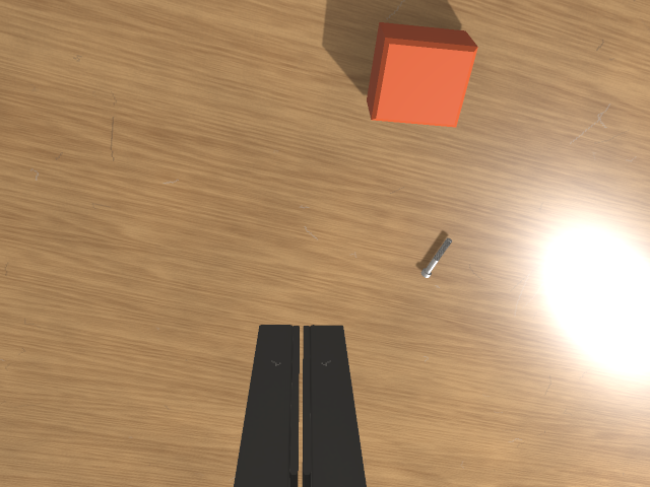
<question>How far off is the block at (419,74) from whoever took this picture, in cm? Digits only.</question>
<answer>19.7</answer>
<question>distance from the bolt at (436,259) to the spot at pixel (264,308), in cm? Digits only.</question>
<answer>9.1</answer>
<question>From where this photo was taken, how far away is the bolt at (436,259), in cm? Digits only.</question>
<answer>27.1</answer>
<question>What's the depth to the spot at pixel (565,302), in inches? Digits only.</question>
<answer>11.7</answer>
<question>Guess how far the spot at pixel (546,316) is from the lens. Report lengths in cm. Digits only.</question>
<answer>30.2</answer>
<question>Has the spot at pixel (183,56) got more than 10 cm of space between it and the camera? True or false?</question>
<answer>True.</answer>
